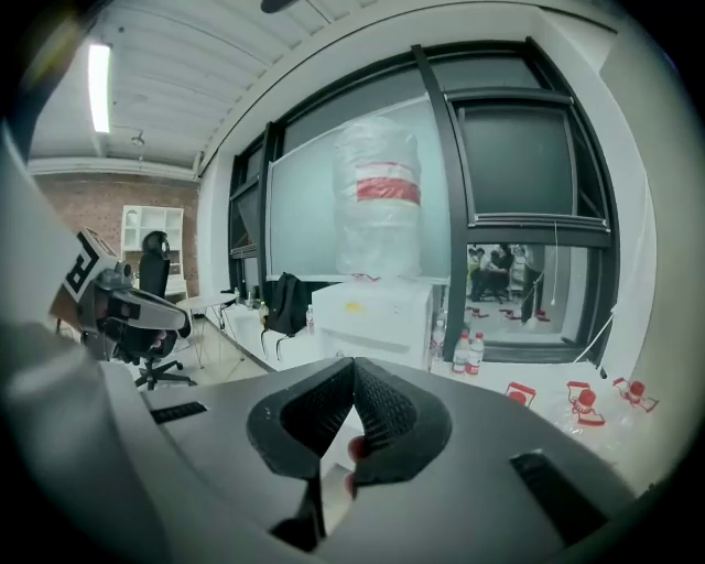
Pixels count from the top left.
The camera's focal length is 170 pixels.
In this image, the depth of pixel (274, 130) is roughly 143.7 centimeters.
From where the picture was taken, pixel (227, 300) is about 106.4 centimeters away.
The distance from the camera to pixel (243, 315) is 149.7 centimeters.
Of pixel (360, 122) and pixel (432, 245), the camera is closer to pixel (360, 122).
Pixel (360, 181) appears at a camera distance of 37.1 centimeters.
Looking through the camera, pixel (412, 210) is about 38.0 centimeters away.
